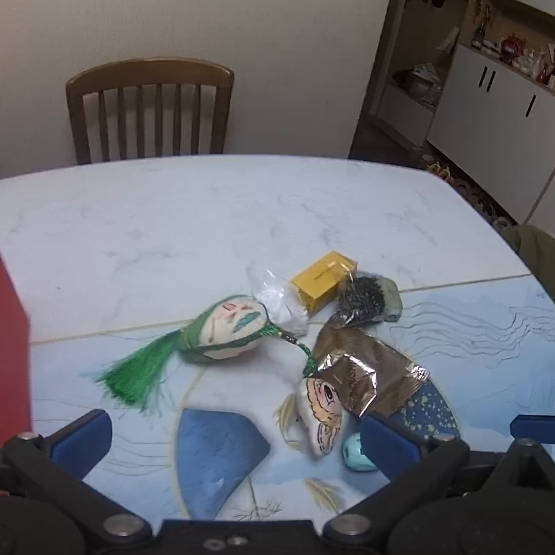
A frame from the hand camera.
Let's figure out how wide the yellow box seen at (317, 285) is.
About 3.5 centimeters.
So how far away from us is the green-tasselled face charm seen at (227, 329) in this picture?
Maybe 28.3 centimeters.
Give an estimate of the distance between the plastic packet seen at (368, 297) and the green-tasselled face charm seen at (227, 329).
Around 14.6 centimeters, point to point.
